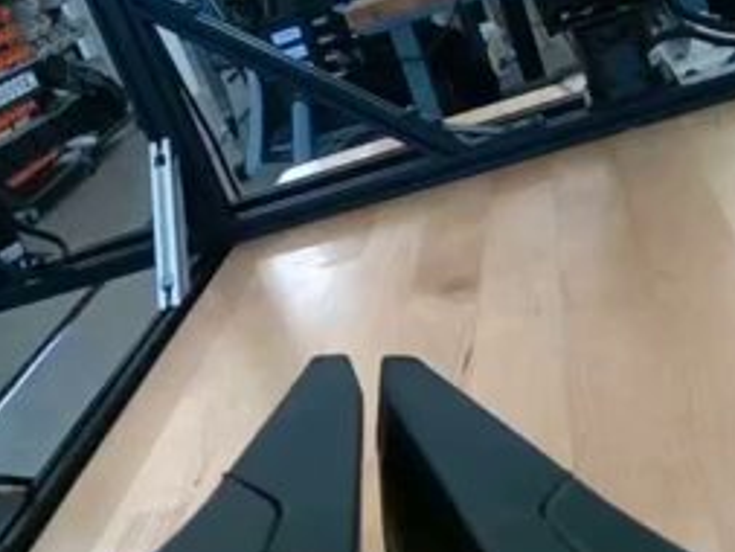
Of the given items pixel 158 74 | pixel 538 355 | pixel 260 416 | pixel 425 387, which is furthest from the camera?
pixel 158 74

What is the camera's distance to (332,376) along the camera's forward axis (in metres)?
0.094

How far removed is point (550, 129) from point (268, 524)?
69.4 cm

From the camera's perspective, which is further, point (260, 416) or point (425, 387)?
point (260, 416)

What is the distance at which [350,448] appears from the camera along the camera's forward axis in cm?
8.1

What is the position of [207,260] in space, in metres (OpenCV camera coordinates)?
(-0.137, -0.014, 0.791)

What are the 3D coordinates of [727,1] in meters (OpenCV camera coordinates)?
(0.969, -0.746, 2.594)

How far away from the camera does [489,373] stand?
0.476m

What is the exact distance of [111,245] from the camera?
0.881 metres

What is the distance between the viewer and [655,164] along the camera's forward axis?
64.4 cm

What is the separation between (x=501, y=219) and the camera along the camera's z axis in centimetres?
64.9

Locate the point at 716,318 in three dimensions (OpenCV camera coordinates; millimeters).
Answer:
(161, 19, 452)

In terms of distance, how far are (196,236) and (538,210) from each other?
312mm

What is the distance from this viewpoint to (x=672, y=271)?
505 mm

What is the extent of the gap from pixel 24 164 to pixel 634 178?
63.7cm

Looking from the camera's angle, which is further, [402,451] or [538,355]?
[538,355]

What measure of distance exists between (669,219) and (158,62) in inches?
16.91

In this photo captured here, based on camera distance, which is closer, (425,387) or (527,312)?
(425,387)

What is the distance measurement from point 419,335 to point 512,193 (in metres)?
0.190

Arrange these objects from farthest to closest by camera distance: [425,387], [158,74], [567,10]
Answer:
[158,74] → [567,10] → [425,387]

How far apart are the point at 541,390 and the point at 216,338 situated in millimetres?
266

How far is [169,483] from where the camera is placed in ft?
1.591

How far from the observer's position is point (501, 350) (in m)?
0.492
